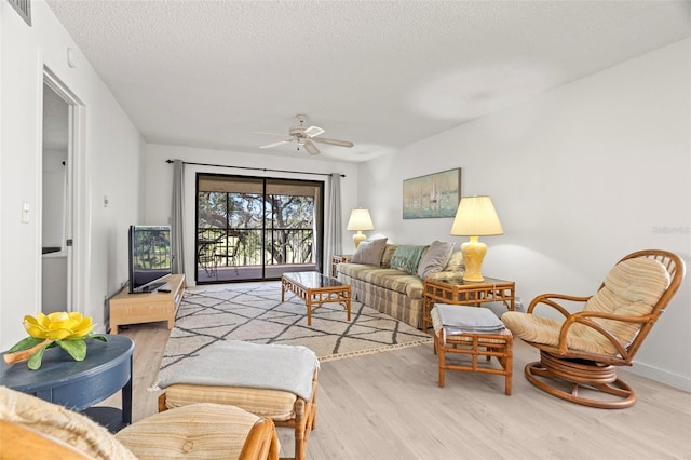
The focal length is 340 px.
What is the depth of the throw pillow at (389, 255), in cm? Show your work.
Edges: (391, 243), (383, 267)
Real span ≈ 40.5 cm
Span in pixels = √((391 − 383)² + (267 − 243)²) = 25 px
Distance from the camera = focal length × real span ÷ span in pixels = 340 × 40.5 ÷ 25 = 550.8 cm
